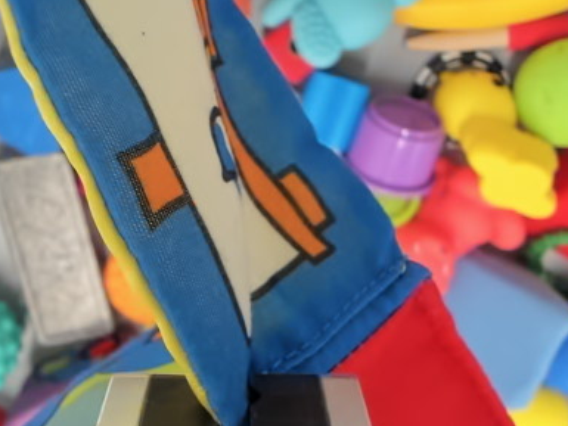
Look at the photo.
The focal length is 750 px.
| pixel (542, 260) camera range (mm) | 499 |
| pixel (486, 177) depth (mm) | 417 |
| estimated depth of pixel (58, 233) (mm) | 458 |
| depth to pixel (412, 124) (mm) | 424 |
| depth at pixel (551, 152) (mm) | 432 |
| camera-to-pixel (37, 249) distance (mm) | 460 |
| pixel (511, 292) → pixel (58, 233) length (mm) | 277 |
